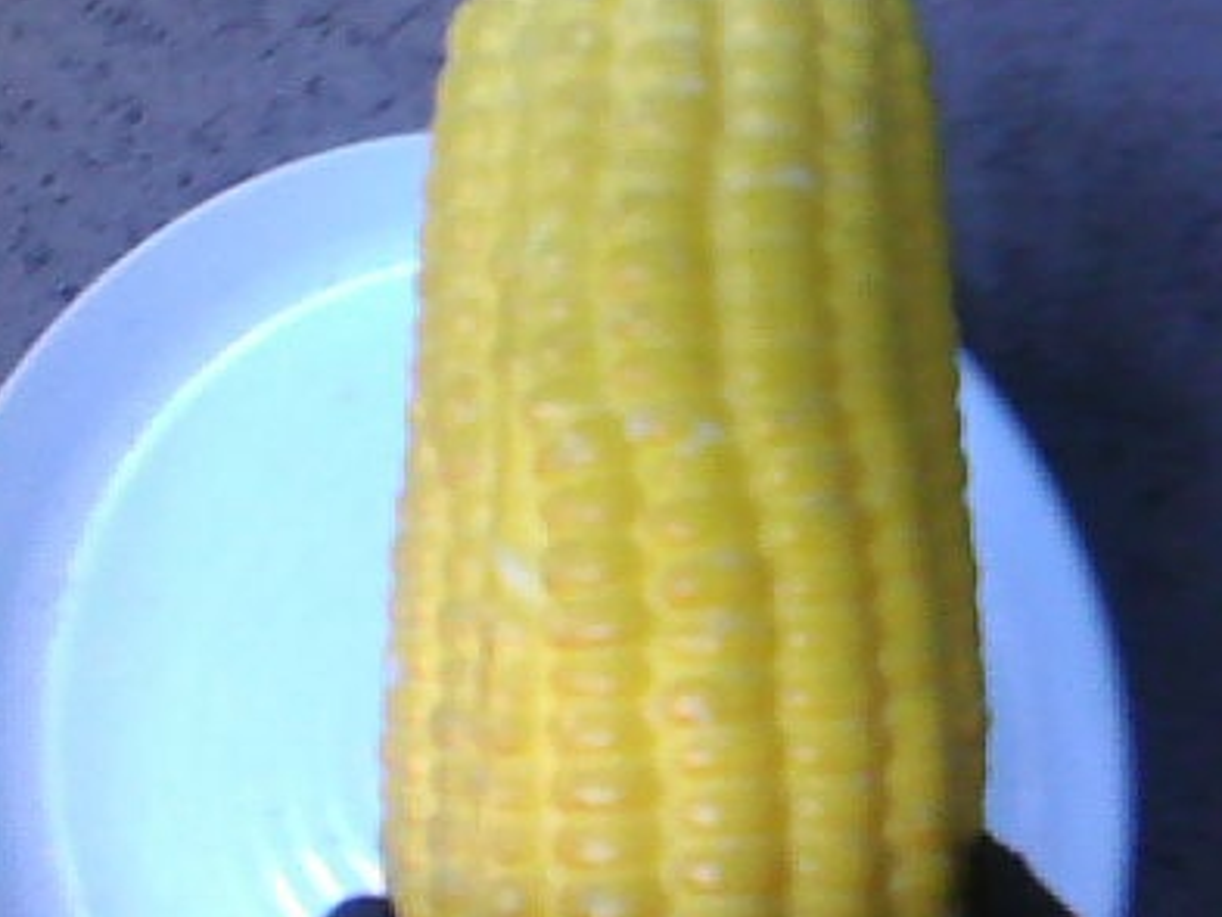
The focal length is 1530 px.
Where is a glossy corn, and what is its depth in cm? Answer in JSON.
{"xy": [685, 732], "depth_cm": 9.5}
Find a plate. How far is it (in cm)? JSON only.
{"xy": [138, 669], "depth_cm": 25.1}
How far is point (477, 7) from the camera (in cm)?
11.5
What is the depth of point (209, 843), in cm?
24.6
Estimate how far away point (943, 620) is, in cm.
10.4
